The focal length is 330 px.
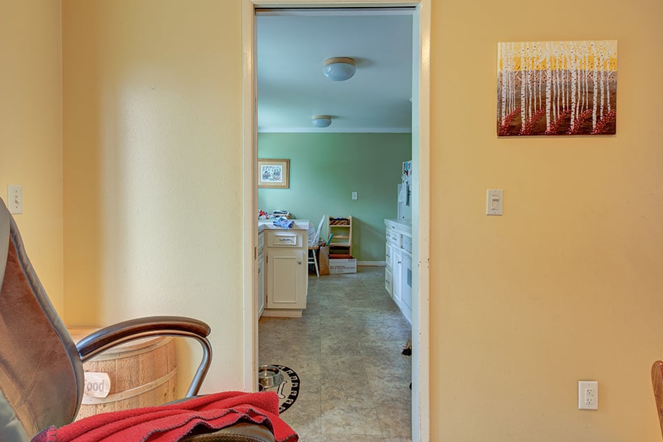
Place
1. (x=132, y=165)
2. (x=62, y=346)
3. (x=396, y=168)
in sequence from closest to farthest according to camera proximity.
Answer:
(x=62, y=346), (x=132, y=165), (x=396, y=168)

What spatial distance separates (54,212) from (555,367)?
2.37m

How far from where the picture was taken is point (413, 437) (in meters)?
1.61

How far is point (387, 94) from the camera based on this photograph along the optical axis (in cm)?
397

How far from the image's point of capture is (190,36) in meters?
1.49

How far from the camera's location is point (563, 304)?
5.24 ft

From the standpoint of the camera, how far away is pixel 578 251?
1.60m

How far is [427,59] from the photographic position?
1535 mm

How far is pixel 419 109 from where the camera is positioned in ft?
5.13

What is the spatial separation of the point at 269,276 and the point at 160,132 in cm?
204

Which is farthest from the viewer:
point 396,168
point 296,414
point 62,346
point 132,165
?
point 396,168

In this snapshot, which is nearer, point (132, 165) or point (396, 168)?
point (132, 165)

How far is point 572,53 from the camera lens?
1568 mm

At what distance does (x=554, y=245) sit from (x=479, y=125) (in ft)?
2.08

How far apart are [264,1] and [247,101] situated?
444mm

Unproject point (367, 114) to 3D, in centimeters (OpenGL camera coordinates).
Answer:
(49, 154, -494)

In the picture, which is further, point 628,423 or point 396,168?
point 396,168

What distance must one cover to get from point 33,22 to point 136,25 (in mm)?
396

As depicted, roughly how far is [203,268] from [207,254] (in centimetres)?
7

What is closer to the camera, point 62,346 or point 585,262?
point 62,346

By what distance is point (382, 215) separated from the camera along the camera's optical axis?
19.8 ft

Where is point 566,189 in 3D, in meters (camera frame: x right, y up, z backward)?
(1.03, 0.14, -1.59)

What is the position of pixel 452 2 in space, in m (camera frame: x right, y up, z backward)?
(0.52, 0.96, -1.54)
